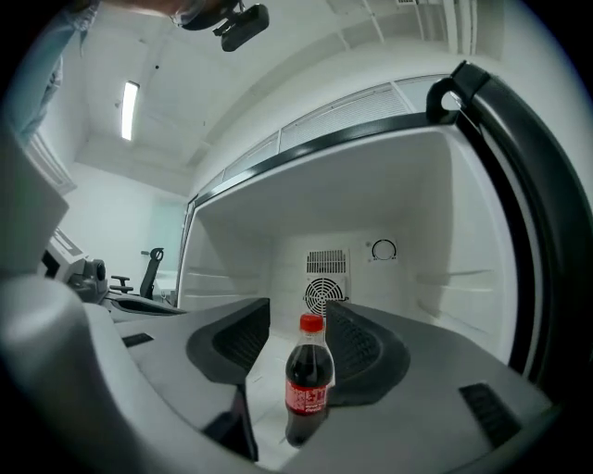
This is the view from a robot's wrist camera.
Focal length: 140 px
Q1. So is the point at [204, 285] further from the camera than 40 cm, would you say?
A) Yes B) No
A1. B

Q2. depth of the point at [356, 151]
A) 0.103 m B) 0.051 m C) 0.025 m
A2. A

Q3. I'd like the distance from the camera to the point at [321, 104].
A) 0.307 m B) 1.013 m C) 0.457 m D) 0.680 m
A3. B

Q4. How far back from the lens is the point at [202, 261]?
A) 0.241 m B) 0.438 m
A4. A

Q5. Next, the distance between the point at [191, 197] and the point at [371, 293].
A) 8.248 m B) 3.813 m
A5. B

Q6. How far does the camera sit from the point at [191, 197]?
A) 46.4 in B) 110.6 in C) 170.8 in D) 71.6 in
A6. B

